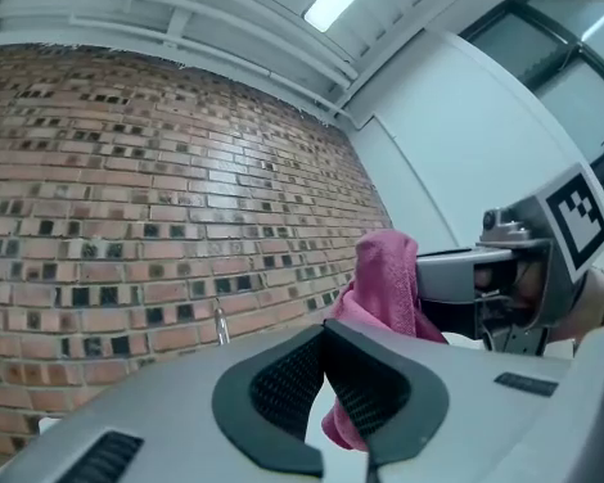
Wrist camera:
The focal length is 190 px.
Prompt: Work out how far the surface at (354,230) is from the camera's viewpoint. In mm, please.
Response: Roughly 1117 mm.

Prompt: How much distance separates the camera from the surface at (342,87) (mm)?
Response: 1557 mm from the camera.

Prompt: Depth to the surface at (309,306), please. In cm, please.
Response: 71.5 cm.

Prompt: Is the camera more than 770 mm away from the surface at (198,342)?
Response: nope

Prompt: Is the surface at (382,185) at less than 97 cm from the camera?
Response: nope

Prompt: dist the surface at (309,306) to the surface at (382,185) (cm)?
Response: Roughly 131.7 cm.

